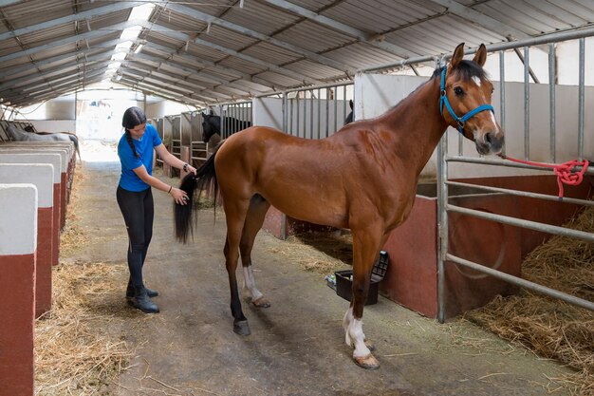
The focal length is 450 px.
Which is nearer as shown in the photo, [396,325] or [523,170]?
[396,325]

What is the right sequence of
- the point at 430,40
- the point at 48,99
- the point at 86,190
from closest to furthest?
the point at 430,40 < the point at 86,190 < the point at 48,99

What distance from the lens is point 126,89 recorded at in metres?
25.7

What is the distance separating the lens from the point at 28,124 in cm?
1493

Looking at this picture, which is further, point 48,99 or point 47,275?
point 48,99

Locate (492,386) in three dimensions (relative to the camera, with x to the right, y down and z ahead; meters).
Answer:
(0.91, 0.88, 2.11)

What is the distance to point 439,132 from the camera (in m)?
2.39

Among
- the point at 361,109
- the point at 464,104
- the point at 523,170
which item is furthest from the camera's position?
the point at 523,170

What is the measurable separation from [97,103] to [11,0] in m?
21.4

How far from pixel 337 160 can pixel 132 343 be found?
1523mm

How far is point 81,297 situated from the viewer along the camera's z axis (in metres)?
3.12

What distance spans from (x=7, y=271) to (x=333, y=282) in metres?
2.35

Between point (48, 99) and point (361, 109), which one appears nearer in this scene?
point (361, 109)

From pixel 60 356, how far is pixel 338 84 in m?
3.09

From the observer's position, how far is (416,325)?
2811 millimetres

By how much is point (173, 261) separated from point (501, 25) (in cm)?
552

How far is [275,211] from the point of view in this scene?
5211 millimetres

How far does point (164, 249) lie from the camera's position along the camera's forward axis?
4.65 meters

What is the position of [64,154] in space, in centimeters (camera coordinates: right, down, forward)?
(-254, -48, 493)

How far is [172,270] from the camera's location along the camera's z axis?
393 cm

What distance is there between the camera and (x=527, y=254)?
3.82 m

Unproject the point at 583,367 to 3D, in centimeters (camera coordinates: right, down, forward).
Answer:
(138, 82, 219)

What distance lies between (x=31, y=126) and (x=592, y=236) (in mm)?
15667
